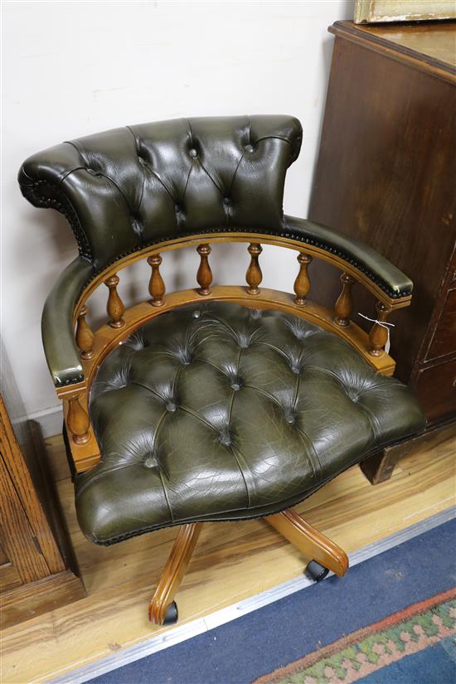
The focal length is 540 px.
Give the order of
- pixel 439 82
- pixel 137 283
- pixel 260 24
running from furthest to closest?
pixel 137 283 → pixel 260 24 → pixel 439 82

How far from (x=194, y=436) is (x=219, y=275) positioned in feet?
2.41

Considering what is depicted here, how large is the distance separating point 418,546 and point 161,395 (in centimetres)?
85

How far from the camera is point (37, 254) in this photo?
1314 millimetres

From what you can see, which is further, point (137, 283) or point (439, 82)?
point (137, 283)

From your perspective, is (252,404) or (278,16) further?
(278,16)

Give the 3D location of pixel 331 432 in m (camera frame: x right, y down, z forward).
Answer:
(0.19, 0.17, 1.01)

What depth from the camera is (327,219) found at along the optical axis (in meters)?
1.48

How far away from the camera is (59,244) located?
52.1 inches

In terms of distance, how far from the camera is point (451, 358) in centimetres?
135

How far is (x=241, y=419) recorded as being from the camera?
101 cm

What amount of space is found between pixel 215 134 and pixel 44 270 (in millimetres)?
550

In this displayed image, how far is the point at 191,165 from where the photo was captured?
1127mm

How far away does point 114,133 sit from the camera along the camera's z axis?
3.53 feet

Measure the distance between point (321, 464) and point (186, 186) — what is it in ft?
2.07

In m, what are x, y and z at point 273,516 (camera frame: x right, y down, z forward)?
(0.11, 0.43, 1.33)

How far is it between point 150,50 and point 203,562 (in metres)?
1.22

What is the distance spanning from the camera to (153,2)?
113cm

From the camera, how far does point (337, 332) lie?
1.23m

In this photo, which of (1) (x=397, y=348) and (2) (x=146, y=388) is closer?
(2) (x=146, y=388)

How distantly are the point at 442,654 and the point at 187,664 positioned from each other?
577 mm

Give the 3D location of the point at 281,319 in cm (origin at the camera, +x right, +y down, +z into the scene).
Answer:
(12, -5, 123)

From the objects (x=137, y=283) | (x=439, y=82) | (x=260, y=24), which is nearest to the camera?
(x=439, y=82)
